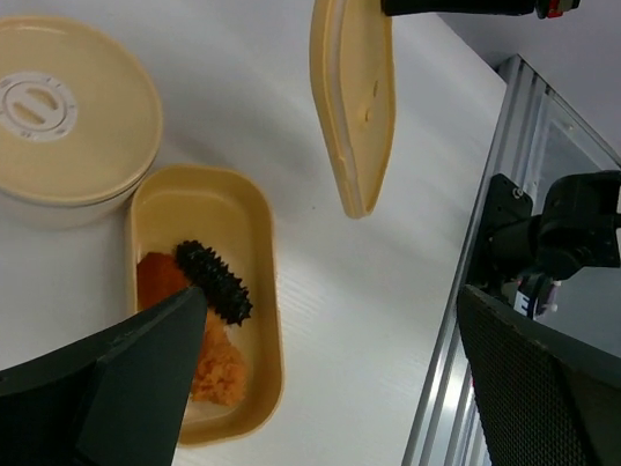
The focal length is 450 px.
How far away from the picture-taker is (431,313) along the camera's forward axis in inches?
18.05

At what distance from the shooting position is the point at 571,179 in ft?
1.38

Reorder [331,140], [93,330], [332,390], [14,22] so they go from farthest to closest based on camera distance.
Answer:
[332,390], [93,330], [14,22], [331,140]

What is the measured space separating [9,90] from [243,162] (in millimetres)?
176

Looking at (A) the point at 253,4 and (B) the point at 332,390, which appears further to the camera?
(A) the point at 253,4

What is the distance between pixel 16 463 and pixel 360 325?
1.188 ft

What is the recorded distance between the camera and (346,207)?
11.81 inches

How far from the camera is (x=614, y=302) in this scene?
626 millimetres

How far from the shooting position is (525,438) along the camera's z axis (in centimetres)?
9.4

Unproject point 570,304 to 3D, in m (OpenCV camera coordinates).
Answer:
(0.340, 0.094, 0.575)

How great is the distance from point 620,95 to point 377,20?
22.23 inches

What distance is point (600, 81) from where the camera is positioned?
0.63 m

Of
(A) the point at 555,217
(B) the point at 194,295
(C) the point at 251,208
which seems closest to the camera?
(B) the point at 194,295

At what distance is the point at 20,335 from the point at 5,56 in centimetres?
16.7

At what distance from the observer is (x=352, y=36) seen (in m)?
0.23

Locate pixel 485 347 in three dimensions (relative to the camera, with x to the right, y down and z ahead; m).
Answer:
(0.047, 0.031, 0.119)

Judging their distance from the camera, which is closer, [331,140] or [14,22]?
[331,140]

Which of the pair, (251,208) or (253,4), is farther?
(253,4)

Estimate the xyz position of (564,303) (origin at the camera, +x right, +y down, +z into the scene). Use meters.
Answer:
(0.328, 0.091, 0.568)

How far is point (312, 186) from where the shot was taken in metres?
0.42

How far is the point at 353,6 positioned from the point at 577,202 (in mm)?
299

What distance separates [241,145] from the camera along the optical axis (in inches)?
15.50

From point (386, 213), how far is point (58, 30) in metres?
0.31
